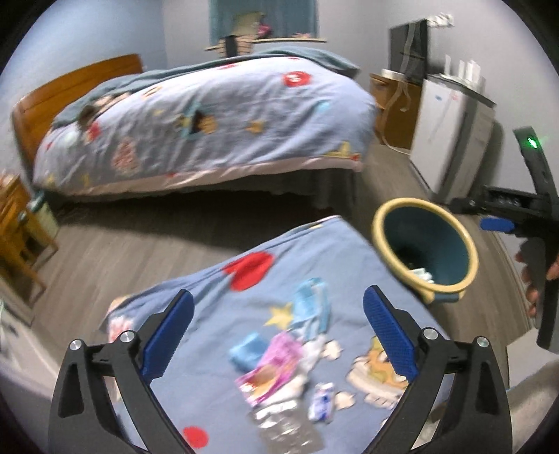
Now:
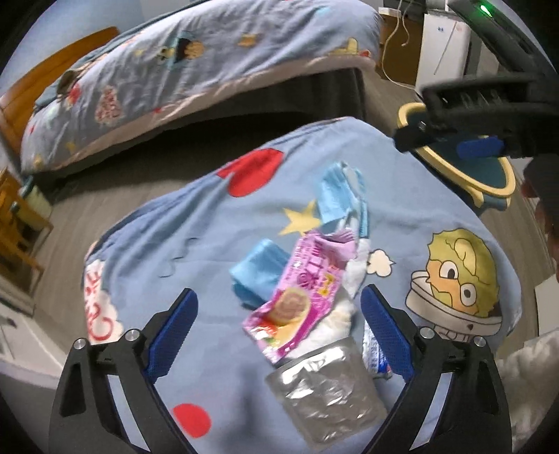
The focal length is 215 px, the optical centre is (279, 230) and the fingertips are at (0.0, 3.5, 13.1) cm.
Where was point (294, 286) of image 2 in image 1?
[269, 363]
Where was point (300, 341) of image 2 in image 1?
[270, 395]
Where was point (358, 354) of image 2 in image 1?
[305, 406]
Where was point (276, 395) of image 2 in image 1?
[252, 425]
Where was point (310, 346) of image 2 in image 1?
[276, 398]
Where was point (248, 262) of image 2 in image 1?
[242, 347]
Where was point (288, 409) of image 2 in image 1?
[259, 434]
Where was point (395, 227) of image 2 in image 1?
[349, 325]
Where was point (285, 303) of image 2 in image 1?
[263, 373]
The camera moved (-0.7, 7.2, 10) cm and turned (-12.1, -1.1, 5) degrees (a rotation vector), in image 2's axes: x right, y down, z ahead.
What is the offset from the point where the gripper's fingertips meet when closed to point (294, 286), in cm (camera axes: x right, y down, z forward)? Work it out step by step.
Same point in image 1: (269, 363)
Lens distortion: too large to triangulate
Depth by eye ≈ 15.9 cm
Right of the camera = (x - centre x) × depth / focal length = (294 - 279) × 15.9 / 215 = 1.1 cm
Down from the camera = (y - centre y) × depth / focal length = (286 - 230) × 15.9 / 215 = 4.1 cm
Offset = (right, down, depth) - fingertips = (1.1, 4.1, 15.9) - (0.0, 3.5, 13.1) = (1.1, 0.6, 2.8) cm
Between the fingers? no
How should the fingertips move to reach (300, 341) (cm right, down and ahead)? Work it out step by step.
Same point in image 1: (270, 395)
Lens distortion: too large to triangulate
Depth by eye ≈ 14.4 cm
Right of the camera ≈ 1.6 cm
Down from the camera ≈ 8.2 cm
Offset = (right, down, depth) - fingertips = (1.6, 8.2, 14.4) - (0.0, 3.5, 13.1) = (1.6, 4.7, 1.3) cm
Between the fingers? no
